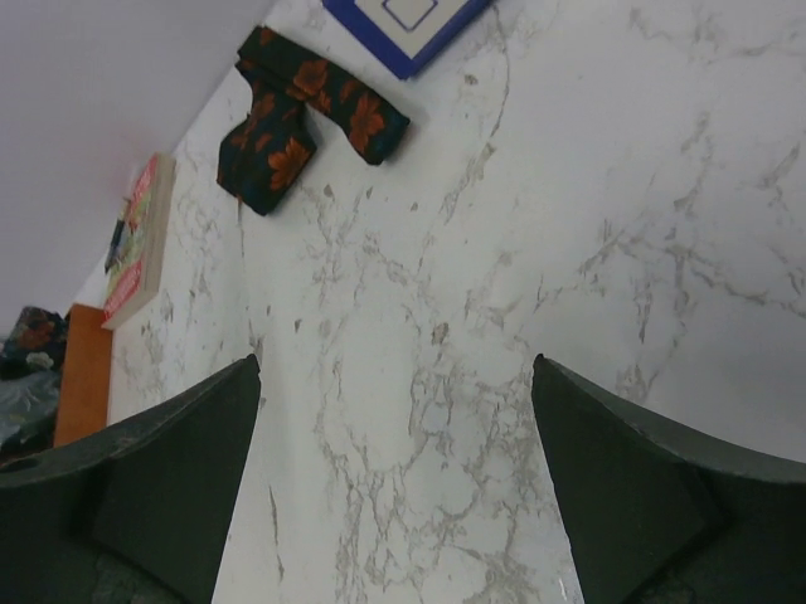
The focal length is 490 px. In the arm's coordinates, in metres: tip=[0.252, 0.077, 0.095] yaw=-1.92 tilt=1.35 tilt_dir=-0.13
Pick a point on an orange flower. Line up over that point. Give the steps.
Orange flower: pixel (365, 122)
Where the gripper would land: (535, 408)
Error right in the image ~ -0.076 m
Error up in the image ~ 0.182 m
Image right, in the arm's axes = (cos(yaw), sin(yaw)) = (cos(-1.92), sin(-1.92)) = (-0.342, -0.940)
Image up, in the arm's axes = (-sin(yaw), cos(yaw)) = (0.940, -0.342)
Move = error right * image right + error up * image up = -0.076 * (-0.342, -0.940) + 0.182 * (0.940, -0.342) = (0.197, 0.009) m
Goal = tip + move = (0.252, 0.077) + (0.197, 0.009) = (0.449, 0.086) m
Distance to move = sqrt(0.197**2 + 0.009**2) = 0.197 m
Lined up before the move (within 0.02 m)? 0.197 >= 0.02, so no
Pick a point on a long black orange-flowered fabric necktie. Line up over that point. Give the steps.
Long black orange-flowered fabric necktie: pixel (267, 150)
Where the gripper would land: (535, 408)
Error right in the image ~ -0.171 m
Error up in the image ~ 0.210 m
Image right, in the arm's axes = (cos(yaw), sin(yaw)) = (cos(-1.92), sin(-1.92)) = (-0.342, -0.940)
Image up, in the arm's axes = (-sin(yaw), cos(yaw)) = (0.940, -0.342)
Move = error right * image right + error up * image up = -0.171 * (-0.342, -0.940) + 0.210 * (0.940, -0.342) = (0.256, 0.089) m
Goal = tip + move = (0.252, 0.077) + (0.256, 0.089) = (0.508, 0.166) m
Distance to move = sqrt(0.256**2 + 0.089**2) = 0.271 m
Lined up before the move (within 0.02 m)? 0.271 >= 0.02, so no
